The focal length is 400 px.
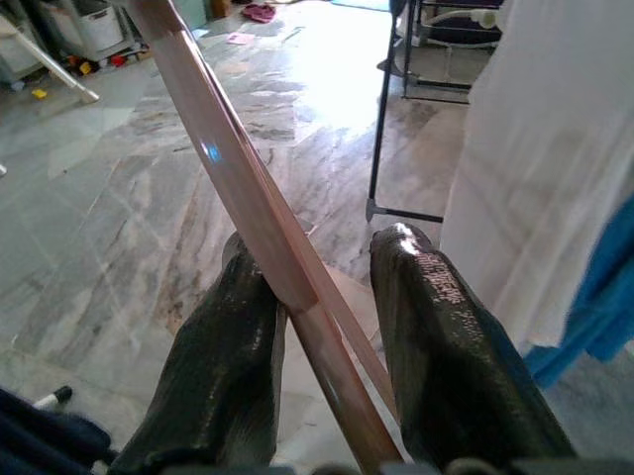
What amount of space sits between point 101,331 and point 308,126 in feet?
3.112

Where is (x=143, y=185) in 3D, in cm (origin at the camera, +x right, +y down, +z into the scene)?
(-55.0, -15.9, 128.6)

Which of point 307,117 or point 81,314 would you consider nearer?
point 81,314

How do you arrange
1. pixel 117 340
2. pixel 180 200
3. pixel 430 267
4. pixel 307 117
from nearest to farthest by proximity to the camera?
pixel 430 267, pixel 117 340, pixel 180 200, pixel 307 117

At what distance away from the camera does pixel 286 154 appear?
1.369 m

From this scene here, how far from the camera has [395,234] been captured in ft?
0.290

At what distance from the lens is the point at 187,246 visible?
43.40 inches

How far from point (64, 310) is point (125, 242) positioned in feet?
0.743

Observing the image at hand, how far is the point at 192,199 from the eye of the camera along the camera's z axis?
1.231 metres

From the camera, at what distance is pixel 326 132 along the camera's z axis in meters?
1.452

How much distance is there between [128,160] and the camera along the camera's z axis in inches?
54.40

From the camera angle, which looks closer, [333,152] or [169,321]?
[169,321]

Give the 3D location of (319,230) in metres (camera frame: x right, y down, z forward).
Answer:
(0.008, -0.015, 1.124)

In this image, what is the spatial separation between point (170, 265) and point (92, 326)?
225mm

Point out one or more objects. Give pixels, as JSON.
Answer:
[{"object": "pale pink plastic hanger", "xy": [233, 188]}]

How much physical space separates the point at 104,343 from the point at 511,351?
102.3 centimetres

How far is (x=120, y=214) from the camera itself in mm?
1201

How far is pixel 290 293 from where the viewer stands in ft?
0.236
